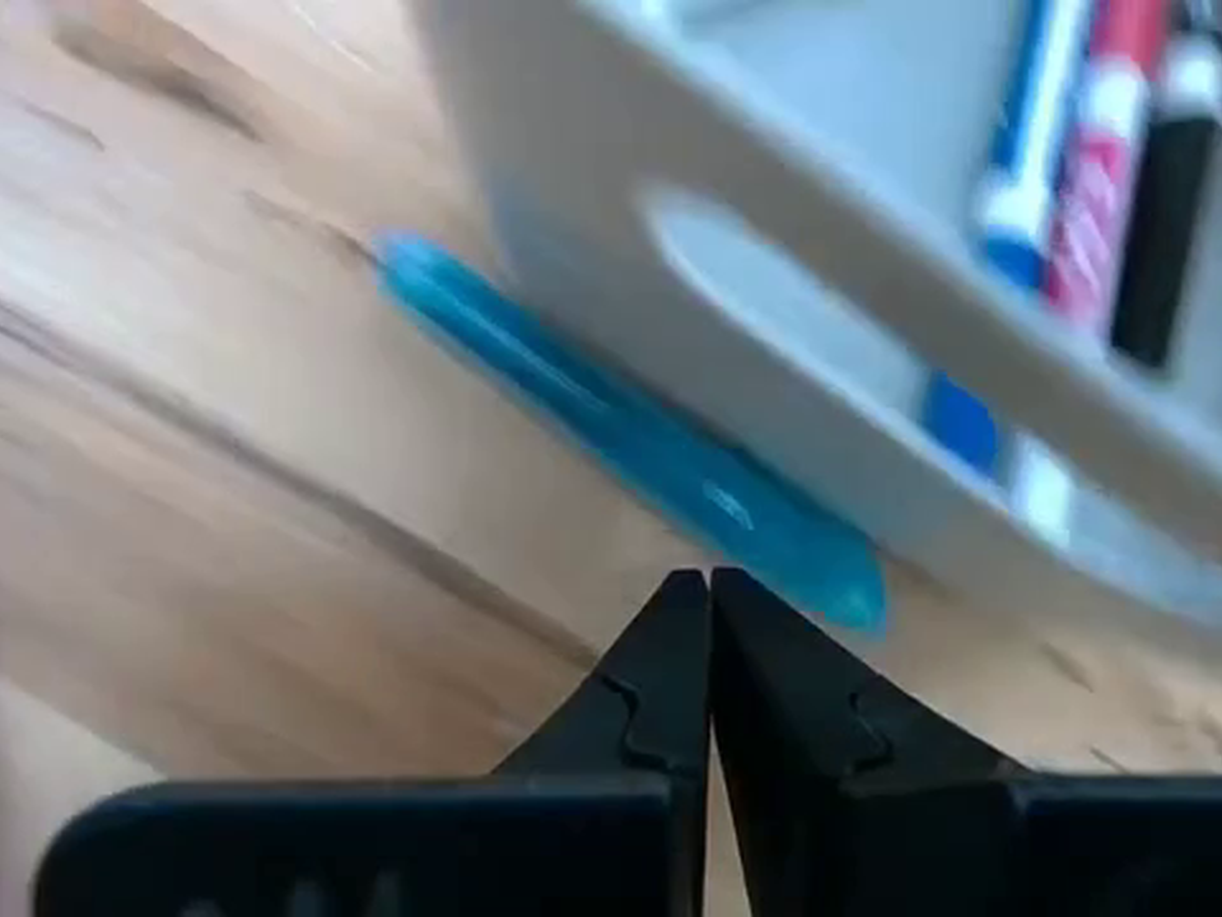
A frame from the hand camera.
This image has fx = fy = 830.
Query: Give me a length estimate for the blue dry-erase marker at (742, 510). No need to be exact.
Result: Somewhere around 9 cm.
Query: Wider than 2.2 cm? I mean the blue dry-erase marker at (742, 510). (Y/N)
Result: N
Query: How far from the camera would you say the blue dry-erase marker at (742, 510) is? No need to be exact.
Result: Its depth is about 12 cm.
